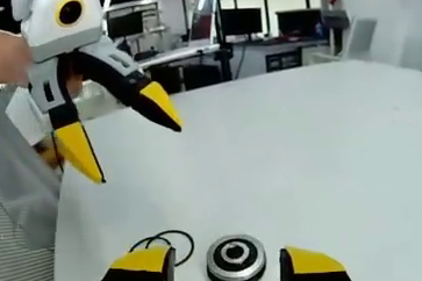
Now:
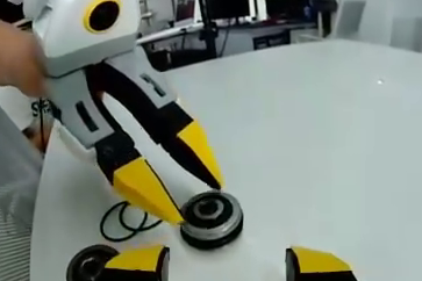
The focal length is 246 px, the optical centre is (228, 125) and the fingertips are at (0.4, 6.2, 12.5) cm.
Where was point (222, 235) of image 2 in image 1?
[246, 278]
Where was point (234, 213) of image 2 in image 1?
[258, 256]
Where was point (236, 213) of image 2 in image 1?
[260, 256]
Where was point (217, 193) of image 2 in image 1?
[242, 236]
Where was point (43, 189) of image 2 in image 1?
[63, 211]
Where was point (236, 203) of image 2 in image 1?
[259, 245]
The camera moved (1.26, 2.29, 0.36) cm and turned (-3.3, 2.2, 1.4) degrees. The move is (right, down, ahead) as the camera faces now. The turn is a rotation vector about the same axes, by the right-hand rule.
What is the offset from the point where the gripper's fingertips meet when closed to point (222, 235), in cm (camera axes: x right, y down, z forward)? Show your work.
In image 1: (246, 278)
Lens distortion: too large to triangulate
Estimated depth ≈ 13.9 cm
Right of the camera ≈ -0.3 cm
Down from the camera ≈ 6.7 cm
Offset = (right, down, depth) - fingertips = (-0.3, 6.7, 13.9) - (0.4, 6.2, 12.5) = (-0.7, 0.5, 1.4) cm
Between the fingers? maybe
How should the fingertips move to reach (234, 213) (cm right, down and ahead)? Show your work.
In image 1: (258, 256)
Lens distortion: too large to triangulate
Estimated depth ≈ 15.1 cm
Right of the camera ≈ 0.4 cm
Down from the camera ≈ 5.6 cm
Offset = (right, down, depth) - fingertips = (0.4, 5.6, 15.1) - (0.4, 6.2, 12.5) = (0.0, -0.6, 2.6) cm
Between the fingers? no
